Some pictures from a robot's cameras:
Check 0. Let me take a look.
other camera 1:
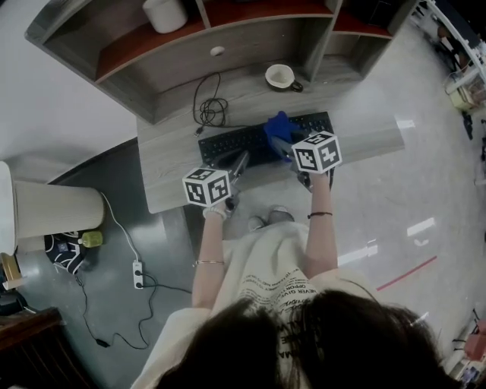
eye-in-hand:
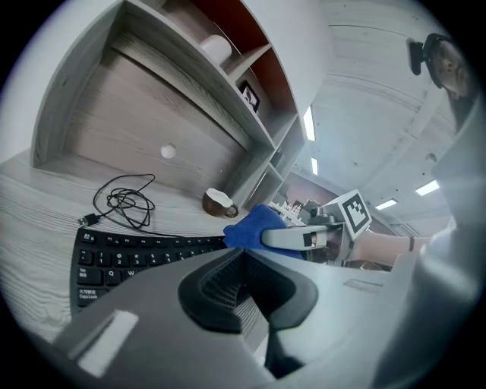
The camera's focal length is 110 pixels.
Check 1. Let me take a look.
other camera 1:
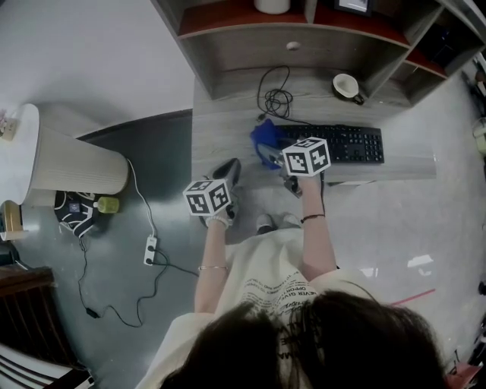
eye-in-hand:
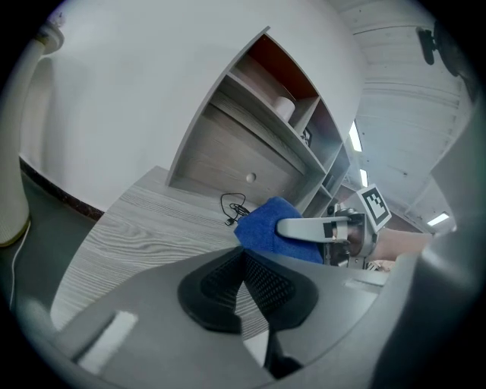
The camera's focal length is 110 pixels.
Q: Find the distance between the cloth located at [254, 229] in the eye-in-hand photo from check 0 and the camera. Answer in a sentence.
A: The cloth located at [254, 229] in the eye-in-hand photo from check 0 sits 18.2 centimetres from the camera.
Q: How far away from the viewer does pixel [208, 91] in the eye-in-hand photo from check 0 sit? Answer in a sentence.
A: The depth of pixel [208, 91] in the eye-in-hand photo from check 0 is 27.2 centimetres.
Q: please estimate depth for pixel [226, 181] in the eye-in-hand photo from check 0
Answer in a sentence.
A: The distance from the camera to pixel [226, 181] in the eye-in-hand photo from check 0 is 55.1 centimetres.
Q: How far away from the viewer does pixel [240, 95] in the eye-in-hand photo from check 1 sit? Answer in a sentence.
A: Pixel [240, 95] in the eye-in-hand photo from check 1 sits 28.8 centimetres from the camera.
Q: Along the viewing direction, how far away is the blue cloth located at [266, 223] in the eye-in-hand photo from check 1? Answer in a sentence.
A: The camera sees the blue cloth located at [266, 223] in the eye-in-hand photo from check 1 at a depth of 16.1 centimetres.
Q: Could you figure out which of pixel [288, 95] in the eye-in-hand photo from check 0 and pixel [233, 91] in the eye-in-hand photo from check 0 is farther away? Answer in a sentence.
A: Of pixel [288, 95] in the eye-in-hand photo from check 0 and pixel [233, 91] in the eye-in-hand photo from check 0, the one with the larger depth is pixel [288, 95] in the eye-in-hand photo from check 0.
